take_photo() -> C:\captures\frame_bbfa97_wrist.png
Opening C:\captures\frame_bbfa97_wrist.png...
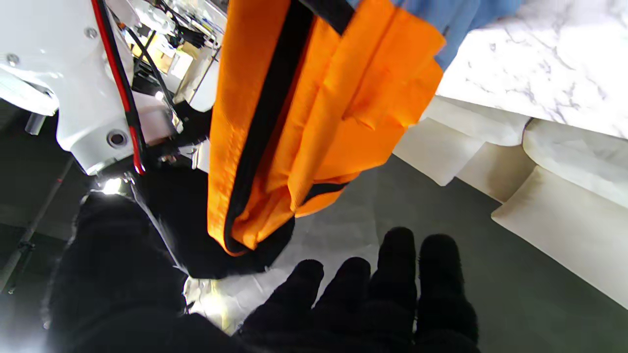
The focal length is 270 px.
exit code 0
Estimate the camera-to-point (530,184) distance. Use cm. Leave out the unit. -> 55.9
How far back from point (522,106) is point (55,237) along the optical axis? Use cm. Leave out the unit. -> 214.9
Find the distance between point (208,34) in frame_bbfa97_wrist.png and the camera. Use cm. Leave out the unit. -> 202.7
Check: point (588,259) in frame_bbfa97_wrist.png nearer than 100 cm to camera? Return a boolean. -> true
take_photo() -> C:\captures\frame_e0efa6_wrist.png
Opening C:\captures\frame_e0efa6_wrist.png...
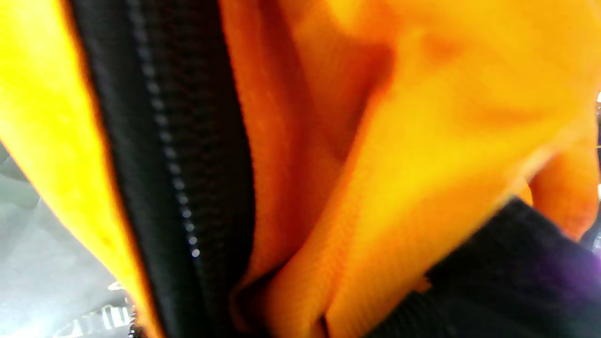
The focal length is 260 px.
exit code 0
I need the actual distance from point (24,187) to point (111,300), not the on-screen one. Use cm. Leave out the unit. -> 27.9
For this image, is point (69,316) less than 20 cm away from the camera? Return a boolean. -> false
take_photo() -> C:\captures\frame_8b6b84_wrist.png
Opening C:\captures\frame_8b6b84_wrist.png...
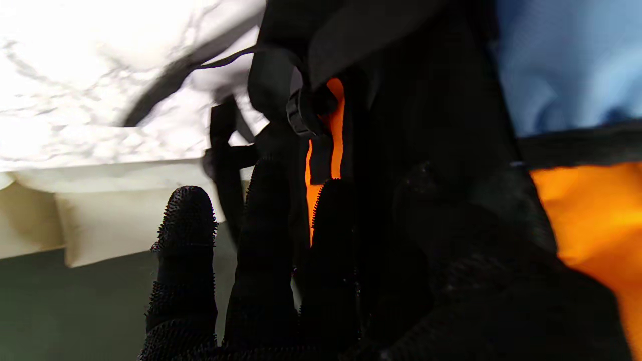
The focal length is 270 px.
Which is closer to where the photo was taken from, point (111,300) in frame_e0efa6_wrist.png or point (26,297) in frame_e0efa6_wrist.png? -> point (26,297) in frame_e0efa6_wrist.png
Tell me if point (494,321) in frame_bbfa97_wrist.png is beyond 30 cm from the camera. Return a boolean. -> true
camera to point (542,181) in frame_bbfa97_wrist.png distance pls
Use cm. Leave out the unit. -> 54.7
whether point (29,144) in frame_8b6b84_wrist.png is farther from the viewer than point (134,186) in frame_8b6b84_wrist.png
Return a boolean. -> false
